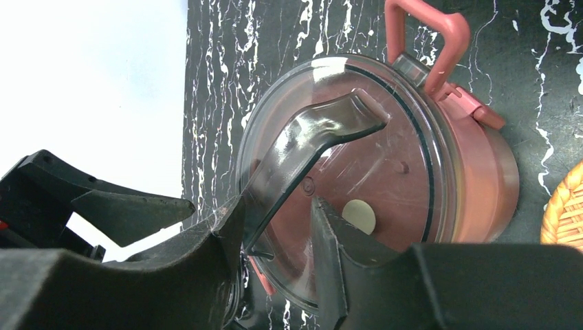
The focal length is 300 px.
[request] depth of pixel (449, 40)
[reply] about 4 inches
[request] depth of pixel (78, 199)
[reply] about 9 inches
[request] depth of pixel (559, 220)
[reply] about 8 inches
[request] depth of pixel (326, 238)
[reply] about 4 inches
[request] depth of pixel (165, 25)
[reply] about 28 inches
[request] depth of pixel (97, 121)
[reply] about 25 inches
[request] Tell me if pixel (185, 31) is nearer to the camera than 13 inches. Return a boolean.
[reply] false
